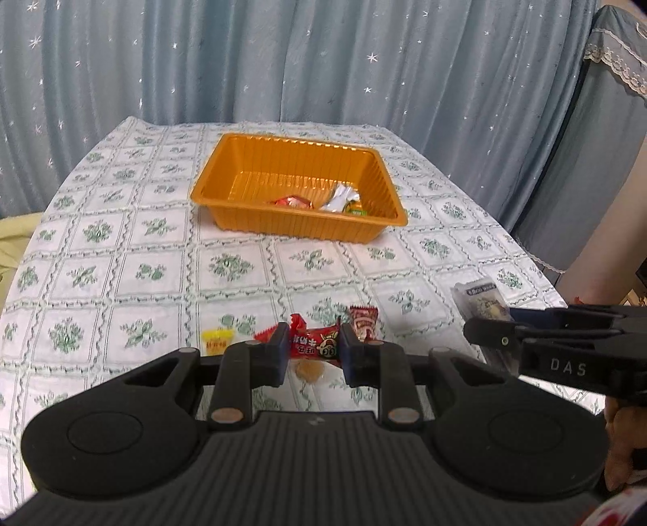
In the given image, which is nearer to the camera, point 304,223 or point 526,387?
point 526,387

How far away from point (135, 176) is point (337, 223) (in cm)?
38.7

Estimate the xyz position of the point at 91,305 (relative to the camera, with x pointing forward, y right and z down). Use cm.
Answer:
(27.3, -25.6, 5.7)

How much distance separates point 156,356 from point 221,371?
223 millimetres

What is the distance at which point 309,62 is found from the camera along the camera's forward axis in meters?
0.722

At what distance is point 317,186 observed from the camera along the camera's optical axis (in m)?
0.512

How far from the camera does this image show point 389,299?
352 mm

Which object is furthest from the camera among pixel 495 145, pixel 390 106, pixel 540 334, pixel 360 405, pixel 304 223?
pixel 495 145

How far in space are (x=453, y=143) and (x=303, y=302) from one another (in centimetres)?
93.5

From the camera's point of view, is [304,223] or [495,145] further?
[495,145]

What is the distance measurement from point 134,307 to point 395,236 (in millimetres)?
368

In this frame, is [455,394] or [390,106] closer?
[455,394]

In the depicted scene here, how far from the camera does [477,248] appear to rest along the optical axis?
0.458 m

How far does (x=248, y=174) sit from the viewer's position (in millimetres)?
509

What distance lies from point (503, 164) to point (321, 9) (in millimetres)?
1042

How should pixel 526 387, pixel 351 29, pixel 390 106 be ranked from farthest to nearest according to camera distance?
pixel 390 106 > pixel 351 29 > pixel 526 387

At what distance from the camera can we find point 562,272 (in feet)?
3.808

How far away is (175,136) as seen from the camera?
0.621m

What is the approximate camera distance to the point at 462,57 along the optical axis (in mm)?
775

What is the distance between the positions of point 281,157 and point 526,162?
4.122ft

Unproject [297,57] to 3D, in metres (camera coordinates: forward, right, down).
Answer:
(0.681, -0.048, -0.530)

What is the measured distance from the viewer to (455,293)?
206 millimetres

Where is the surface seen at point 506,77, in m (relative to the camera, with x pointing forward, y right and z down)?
(0.886, 0.780, -0.729)
